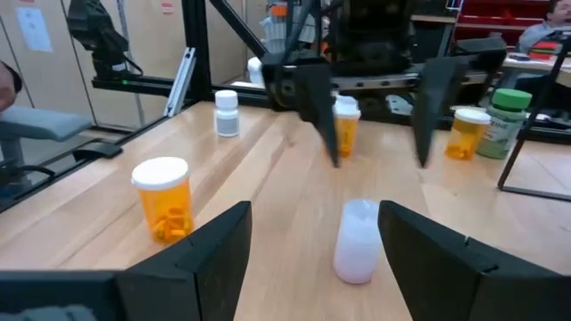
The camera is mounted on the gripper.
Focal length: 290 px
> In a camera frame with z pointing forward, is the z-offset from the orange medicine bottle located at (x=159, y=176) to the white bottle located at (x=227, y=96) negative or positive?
positive
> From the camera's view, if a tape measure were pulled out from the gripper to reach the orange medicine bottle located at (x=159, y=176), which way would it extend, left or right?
left
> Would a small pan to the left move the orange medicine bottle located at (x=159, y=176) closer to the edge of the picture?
no
